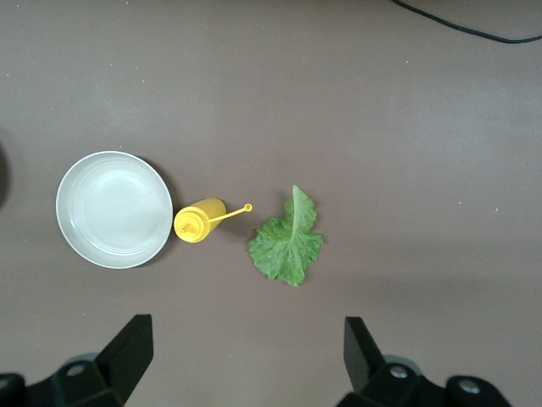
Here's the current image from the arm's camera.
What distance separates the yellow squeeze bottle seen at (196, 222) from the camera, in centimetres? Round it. 41
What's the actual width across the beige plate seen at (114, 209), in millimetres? 201
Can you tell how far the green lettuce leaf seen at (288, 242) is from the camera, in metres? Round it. 0.54
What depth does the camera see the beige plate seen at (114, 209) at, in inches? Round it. 22
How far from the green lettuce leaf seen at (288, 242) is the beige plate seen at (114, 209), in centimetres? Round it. 30
